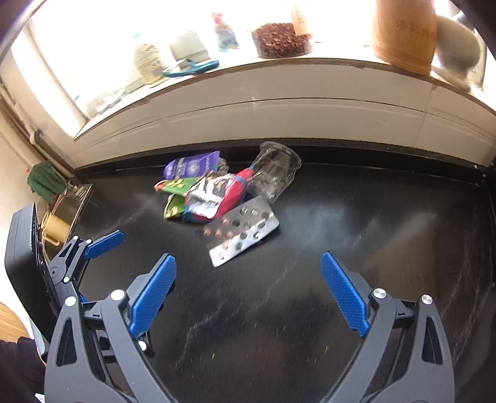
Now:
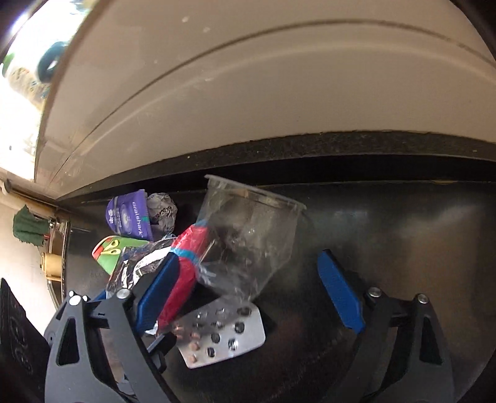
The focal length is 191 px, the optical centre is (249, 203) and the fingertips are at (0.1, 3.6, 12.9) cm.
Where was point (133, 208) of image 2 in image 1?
[206, 160]
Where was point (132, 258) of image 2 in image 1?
[208, 177]
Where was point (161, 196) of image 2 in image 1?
[222, 159]
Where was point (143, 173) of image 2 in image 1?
[212, 144]
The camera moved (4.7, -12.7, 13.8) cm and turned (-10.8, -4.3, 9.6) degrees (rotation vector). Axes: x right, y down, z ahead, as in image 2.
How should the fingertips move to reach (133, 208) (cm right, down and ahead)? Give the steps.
Same point in image 1: (206, 160)
Lens distortion: large, but it mostly cancels out here
Corrected for the turn = (206, 160) rotated by (10.8, 4.3, -9.6) degrees = (209, 128)
Parallax in y = 128 − 208 = -80 px
Pixels from centre = 128 − 203 = -75 px
Depth = (focal length × move down − pixels from centre × move ahead) ÷ parallax = (191 × (-12.7) − (-75) × 13.8) ÷ (-80) = (-2425.7 − (-1035)) ÷ (-80) = -1390.7 ÷ (-80) = 17.4 cm
Right of the camera ≈ -12.1 cm
Down from the camera ≈ 0.5 cm
Offset = (right, down, depth) − fingertips = (-12.1, 0.5, 17.4) − (0.1, 3.6, 12.9) = (-12.2, -3.1, 4.5) cm
Between the fingers? no
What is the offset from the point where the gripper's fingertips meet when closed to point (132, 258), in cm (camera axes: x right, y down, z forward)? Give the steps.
Same point in image 1: (208, 177)
Lens distortion: too large to triangulate
Depth by eye ≈ 13.1 cm
Right of the camera ≈ -9.6 cm
Down from the camera ≈ 4.6 cm
Offset = (right, down, depth) − fingertips = (-9.6, 4.6, 13.1) − (0.1, 3.6, 12.9) = (-9.7, 1.0, 0.2) cm
Between the fingers? no
